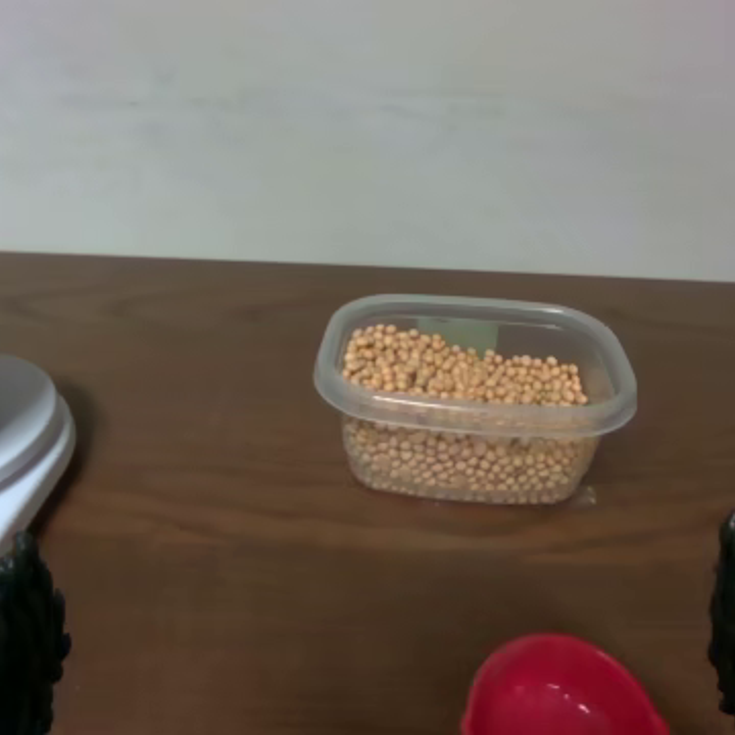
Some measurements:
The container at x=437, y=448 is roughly 15 cm across.
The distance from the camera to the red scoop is 24 cm.
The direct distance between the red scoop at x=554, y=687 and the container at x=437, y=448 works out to 12 cm.
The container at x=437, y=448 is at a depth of 32 cm.
